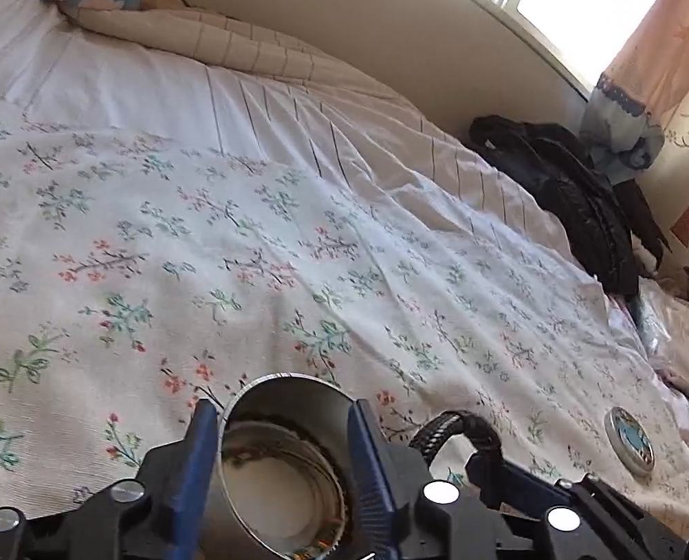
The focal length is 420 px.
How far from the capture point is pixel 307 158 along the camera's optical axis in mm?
566

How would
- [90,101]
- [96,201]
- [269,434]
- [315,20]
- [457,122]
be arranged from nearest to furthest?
[269,434]
[96,201]
[90,101]
[315,20]
[457,122]

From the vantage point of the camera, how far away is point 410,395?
0.272m

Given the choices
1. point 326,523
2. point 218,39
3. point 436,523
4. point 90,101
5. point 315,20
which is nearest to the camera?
point 436,523

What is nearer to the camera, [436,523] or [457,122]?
[436,523]

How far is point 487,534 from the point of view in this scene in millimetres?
66

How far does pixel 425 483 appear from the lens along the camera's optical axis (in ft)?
0.280

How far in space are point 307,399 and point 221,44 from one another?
680 mm

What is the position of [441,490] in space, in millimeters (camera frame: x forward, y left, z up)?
(79, -22, -43)

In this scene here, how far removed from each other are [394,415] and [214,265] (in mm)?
162

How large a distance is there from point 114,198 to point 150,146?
0.127m

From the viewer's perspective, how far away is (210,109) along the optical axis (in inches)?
20.70

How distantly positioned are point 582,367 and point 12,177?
66.6 cm

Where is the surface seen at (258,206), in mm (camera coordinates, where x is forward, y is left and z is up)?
(401, 82, 72)

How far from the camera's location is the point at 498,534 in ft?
0.225

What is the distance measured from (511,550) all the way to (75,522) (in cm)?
8.1

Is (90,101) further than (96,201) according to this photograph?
Yes

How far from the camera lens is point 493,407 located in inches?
12.28

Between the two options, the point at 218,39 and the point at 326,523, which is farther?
the point at 218,39

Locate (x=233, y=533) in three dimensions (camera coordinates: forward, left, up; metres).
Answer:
(0.139, 0.040, -0.098)

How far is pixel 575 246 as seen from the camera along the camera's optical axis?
0.873 m

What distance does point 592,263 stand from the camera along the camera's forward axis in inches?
33.63

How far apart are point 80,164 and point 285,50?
0.553 m
